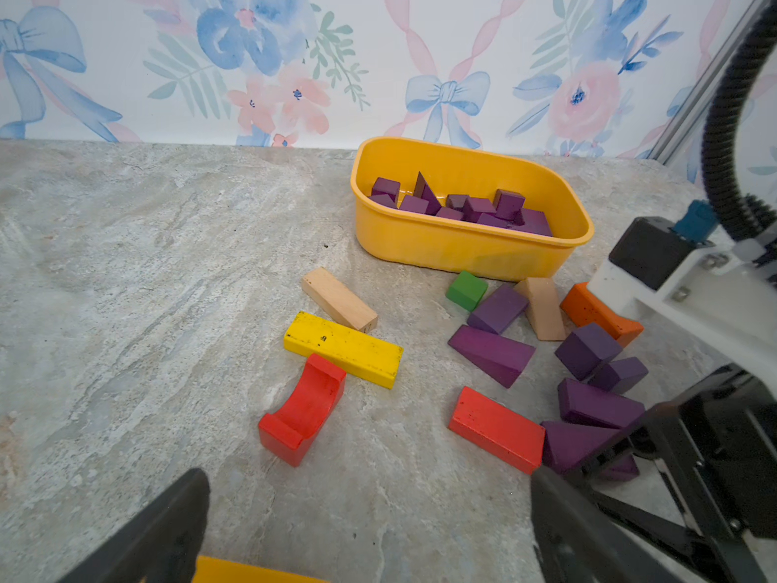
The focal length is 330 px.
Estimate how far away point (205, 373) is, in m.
0.244
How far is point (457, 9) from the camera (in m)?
0.467
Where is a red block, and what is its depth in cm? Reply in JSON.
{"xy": [504, 433], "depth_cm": 22.6}
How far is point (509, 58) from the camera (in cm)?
52.6
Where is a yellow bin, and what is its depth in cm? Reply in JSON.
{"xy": [428, 241], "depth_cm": 31.9}
